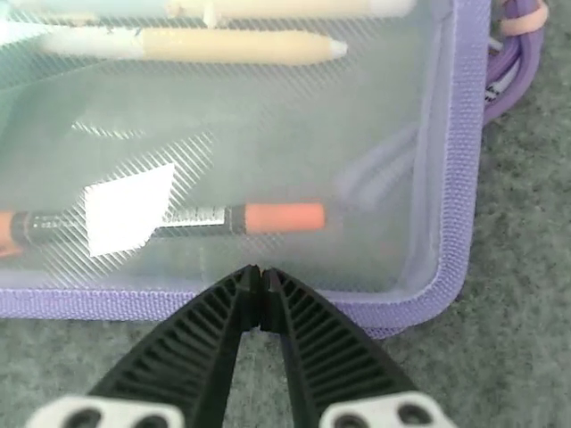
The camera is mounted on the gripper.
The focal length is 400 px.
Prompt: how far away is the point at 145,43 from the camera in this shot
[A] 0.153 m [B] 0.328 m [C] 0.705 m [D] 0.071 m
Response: [A]

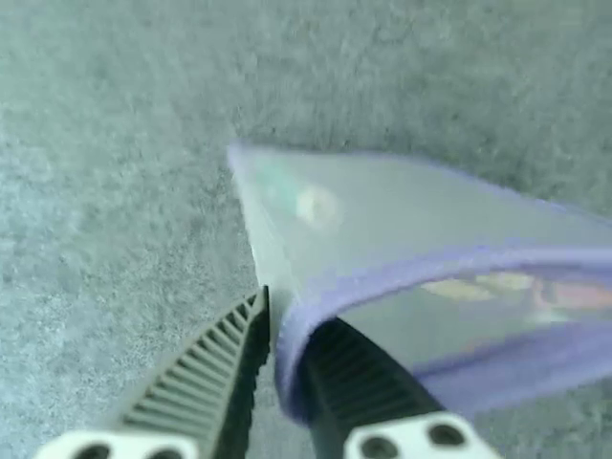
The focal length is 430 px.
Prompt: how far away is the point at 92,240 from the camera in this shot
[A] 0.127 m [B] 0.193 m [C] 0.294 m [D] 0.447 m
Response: [C]

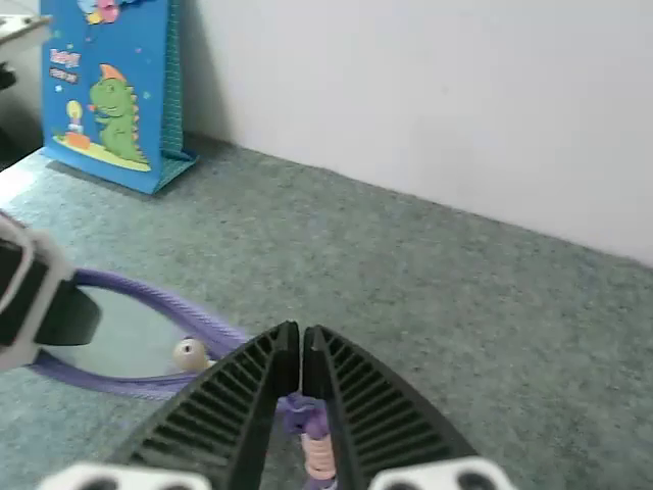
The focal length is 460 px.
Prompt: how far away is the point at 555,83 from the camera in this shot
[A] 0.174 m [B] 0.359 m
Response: [B]

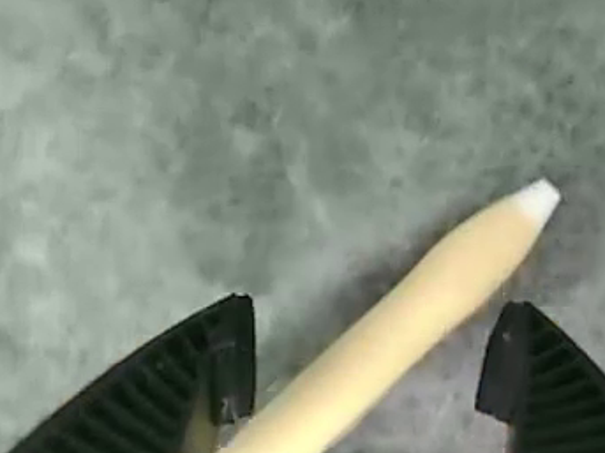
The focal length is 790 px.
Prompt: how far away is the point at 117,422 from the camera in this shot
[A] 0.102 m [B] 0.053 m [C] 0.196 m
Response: [A]

